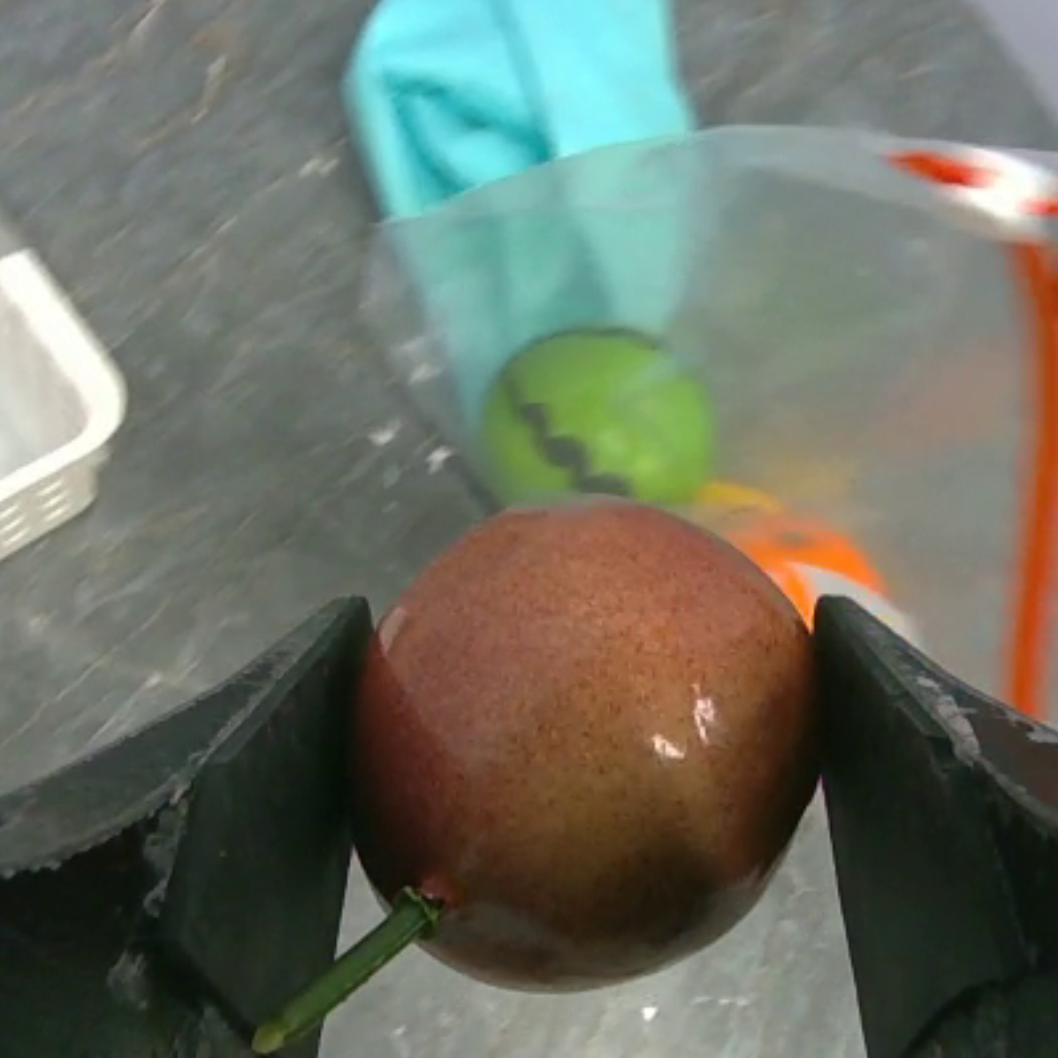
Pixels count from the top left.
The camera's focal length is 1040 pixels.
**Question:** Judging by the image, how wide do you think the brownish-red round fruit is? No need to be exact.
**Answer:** Probably around 55 mm.

